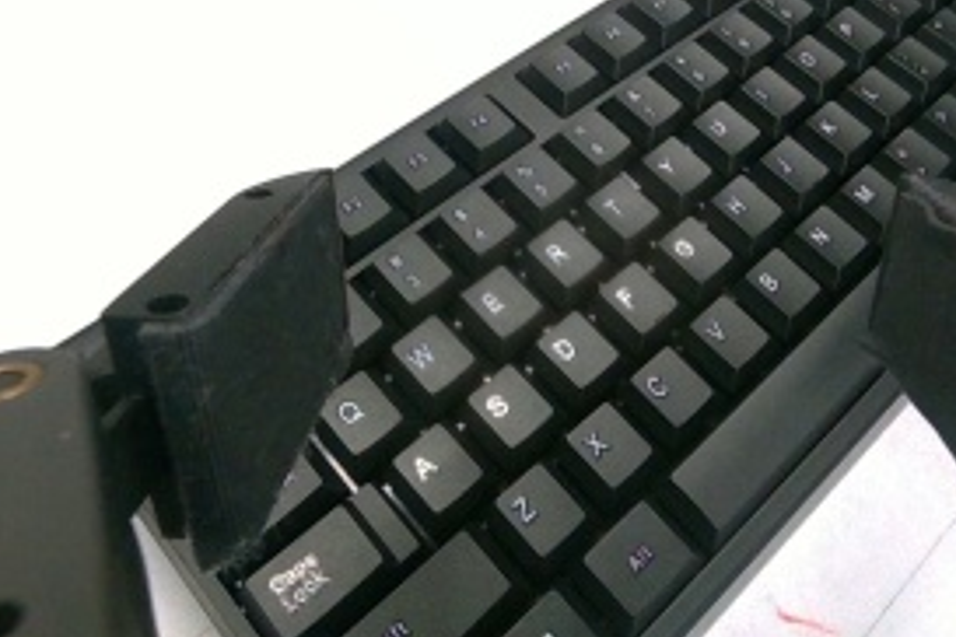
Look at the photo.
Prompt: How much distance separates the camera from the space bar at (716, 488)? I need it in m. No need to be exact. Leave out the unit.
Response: 0.15

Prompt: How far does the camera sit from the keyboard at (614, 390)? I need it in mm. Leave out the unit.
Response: 164

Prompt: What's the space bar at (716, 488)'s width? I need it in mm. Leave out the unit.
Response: 16

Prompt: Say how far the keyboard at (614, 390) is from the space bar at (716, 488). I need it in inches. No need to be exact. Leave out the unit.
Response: 1

